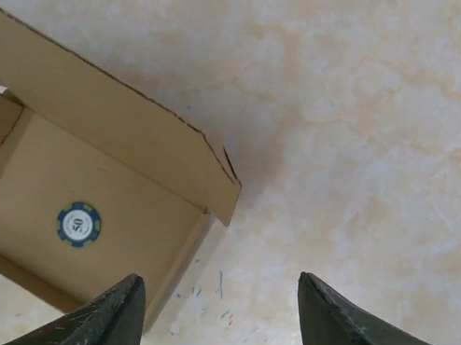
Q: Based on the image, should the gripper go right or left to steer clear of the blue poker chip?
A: right
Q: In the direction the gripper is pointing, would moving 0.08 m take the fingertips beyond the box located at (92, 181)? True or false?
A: false
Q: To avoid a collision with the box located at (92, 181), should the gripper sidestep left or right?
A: right
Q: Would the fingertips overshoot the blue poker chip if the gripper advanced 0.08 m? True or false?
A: false
